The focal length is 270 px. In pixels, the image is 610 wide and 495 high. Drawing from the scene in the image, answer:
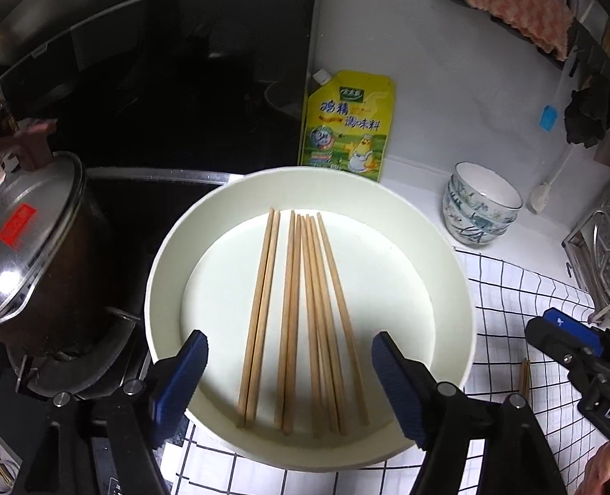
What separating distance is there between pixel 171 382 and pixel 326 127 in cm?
37.1

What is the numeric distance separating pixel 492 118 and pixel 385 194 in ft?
0.85

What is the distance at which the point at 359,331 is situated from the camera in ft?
0.81

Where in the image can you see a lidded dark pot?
(23, 251)

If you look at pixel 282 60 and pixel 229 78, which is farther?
pixel 229 78

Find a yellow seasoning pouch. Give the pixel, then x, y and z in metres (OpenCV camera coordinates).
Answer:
[345,124], at (0.061, -0.180, 0.363)

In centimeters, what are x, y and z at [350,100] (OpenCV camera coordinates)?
(6.8, -21.3, 34.5)

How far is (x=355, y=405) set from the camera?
203 millimetres

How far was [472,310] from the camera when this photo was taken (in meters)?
0.21

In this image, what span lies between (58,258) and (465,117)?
513 mm

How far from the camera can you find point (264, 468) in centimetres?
17.5

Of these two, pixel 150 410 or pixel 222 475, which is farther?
pixel 222 475

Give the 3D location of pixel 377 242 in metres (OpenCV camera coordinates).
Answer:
(0.087, -0.006, 0.314)

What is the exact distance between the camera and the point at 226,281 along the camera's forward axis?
0.860ft

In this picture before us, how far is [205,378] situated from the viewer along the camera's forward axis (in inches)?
7.90

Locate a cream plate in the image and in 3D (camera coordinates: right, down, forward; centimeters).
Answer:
(453,304), at (15.0, 5.5, 23.7)

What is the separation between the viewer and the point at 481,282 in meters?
0.32

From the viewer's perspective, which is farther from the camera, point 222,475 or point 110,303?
point 110,303

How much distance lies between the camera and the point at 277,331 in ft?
0.78

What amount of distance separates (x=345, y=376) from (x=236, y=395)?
0.10m
